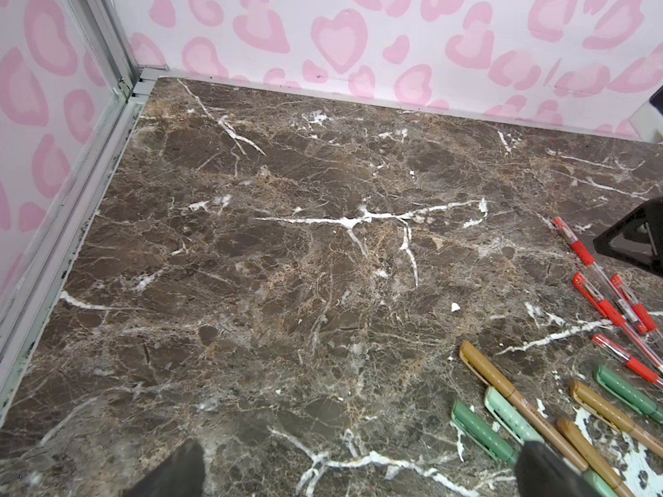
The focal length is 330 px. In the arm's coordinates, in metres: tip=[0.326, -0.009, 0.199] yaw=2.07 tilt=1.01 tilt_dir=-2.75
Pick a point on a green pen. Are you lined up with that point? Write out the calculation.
Green pen: pixel (614, 384)
Where the gripper would land, going straight down: (324, 470)
Gap right in the picture ≈ 0.275 m
Gap up in the picture ≈ 0.065 m
Picture right, in the arm's axes = (cos(yaw), sin(yaw)) = (cos(2.07), sin(2.07)) = (-0.479, 0.878)
Picture up, in the arm's axes = (-sin(yaw), cos(yaw)) = (-0.878, -0.479)
Move = gap right × picture right + gap up × picture up = 0.275 × (-0.479, 0.878) + 0.065 × (-0.878, -0.479) = (-0.189, 0.210) m
Target = tip + move = (0.326, -0.009) + (-0.189, 0.210) = (0.137, 0.201) m
Length of the move = √((-0.189)² + 0.210²) = 0.283 m
Lined up (within 0.02 m)? 0.283 ≥ 0.02, so no
